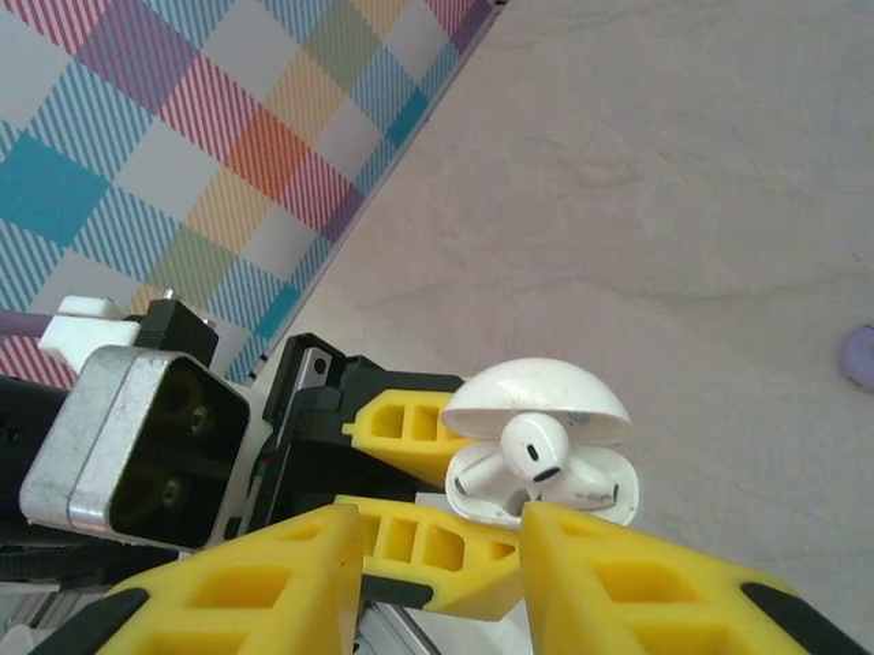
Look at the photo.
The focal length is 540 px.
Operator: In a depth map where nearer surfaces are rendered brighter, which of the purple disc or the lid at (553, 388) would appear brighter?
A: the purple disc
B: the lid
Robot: B
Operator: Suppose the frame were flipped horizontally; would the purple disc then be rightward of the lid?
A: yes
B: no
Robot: B
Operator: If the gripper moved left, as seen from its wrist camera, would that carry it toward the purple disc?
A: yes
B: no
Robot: B
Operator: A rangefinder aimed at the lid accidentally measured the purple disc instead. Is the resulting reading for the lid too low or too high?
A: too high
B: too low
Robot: A
